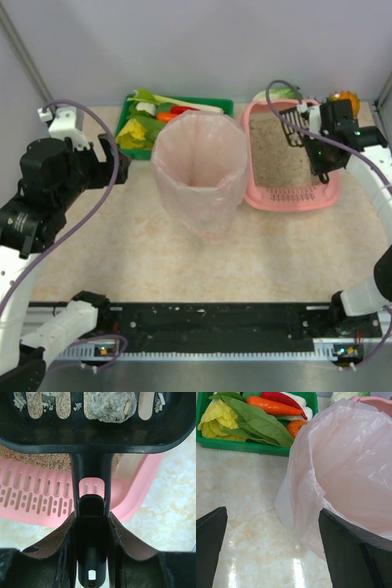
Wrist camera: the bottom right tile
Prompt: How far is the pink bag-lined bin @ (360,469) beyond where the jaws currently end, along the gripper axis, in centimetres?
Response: About 17.4 centimetres.

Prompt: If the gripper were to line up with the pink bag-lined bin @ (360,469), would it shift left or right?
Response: Right.

